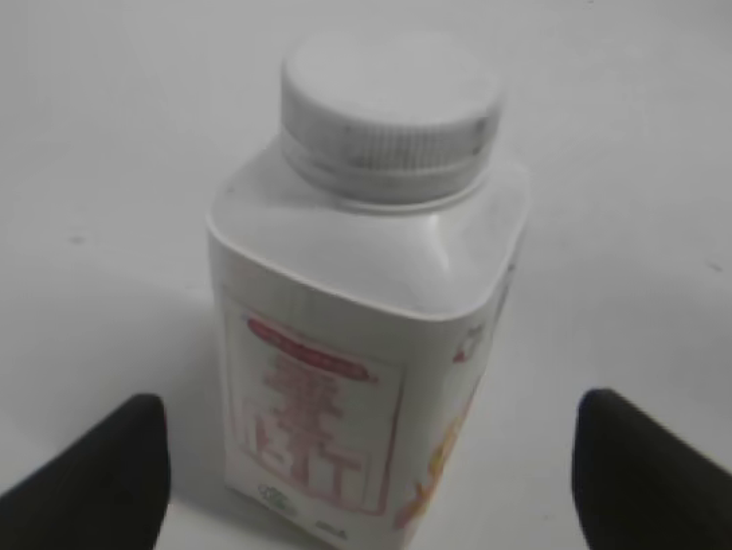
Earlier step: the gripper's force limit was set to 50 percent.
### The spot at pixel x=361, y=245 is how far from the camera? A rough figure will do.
11 centimetres

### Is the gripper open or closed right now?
The gripper is open, with its two dark fingers spread wide apart.

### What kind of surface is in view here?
A plain, pale white or grey surface

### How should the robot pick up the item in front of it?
Grip its sides gently and keep it upright

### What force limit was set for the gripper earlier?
50 percent

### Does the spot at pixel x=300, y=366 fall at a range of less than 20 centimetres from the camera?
yep

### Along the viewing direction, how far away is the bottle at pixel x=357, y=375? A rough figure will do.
12 centimetres

